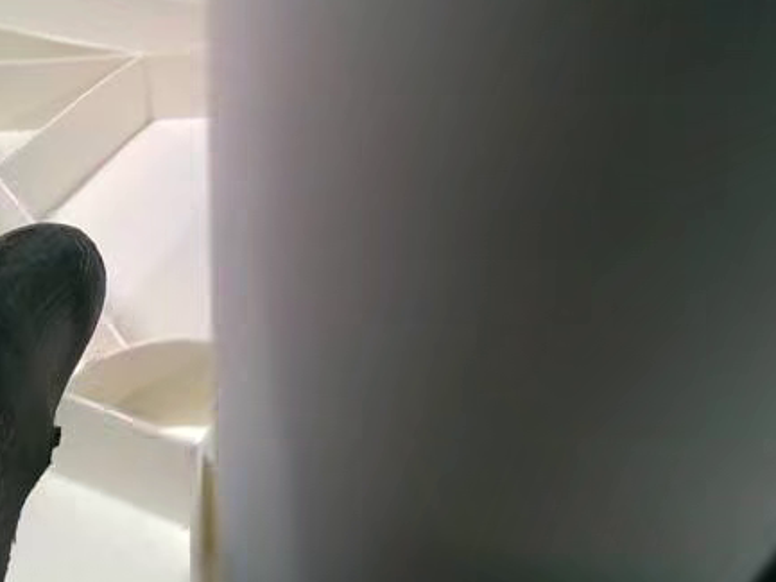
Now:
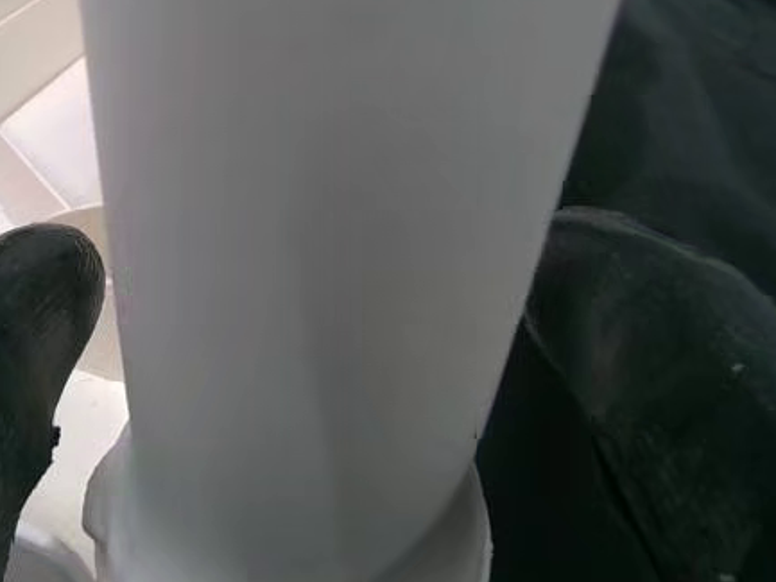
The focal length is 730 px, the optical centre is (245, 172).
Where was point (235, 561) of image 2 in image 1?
out of view
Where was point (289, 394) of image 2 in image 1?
out of view
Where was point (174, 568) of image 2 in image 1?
out of view
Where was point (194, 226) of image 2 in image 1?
out of view
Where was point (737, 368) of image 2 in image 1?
out of view
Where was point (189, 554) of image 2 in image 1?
out of view
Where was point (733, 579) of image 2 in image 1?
out of view
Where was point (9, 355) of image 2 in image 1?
on the gripper
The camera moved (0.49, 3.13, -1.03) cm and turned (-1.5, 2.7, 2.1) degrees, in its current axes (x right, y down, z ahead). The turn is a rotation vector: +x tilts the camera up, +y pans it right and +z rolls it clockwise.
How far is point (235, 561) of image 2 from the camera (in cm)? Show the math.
Same point in image 1: out of view, so can't triangulate
Depth ≈ 7.1 cm
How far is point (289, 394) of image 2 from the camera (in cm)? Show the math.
Same point in image 1: out of view, so can't triangulate
Depth ≈ 6.0 cm
